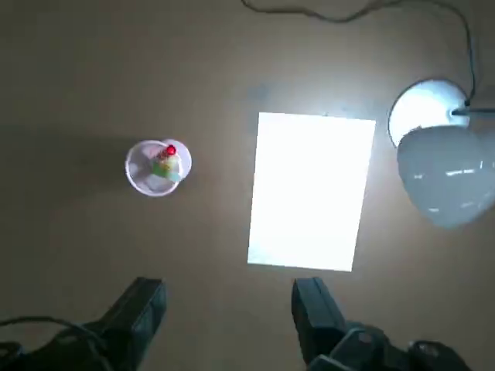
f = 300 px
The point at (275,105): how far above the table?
0.0 centimetres.
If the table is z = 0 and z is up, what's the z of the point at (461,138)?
28.3 centimetres.
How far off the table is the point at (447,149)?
28.5 centimetres.
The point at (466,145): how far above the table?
29.0 centimetres.
